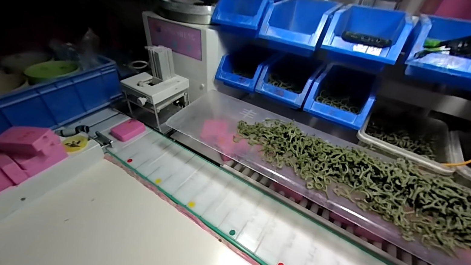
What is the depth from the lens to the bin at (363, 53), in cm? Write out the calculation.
Edges: (329, 24), (403, 46)
True size across the line of sight: about 15.3 cm
Apparent size = sqrt((403 - 329)^2 + (46 - 24)^2) = 77 px
Focal length: about 210 px
Depth = focal length * true size / apparent size = 210 * 15.3 / 77 = 41.7 cm
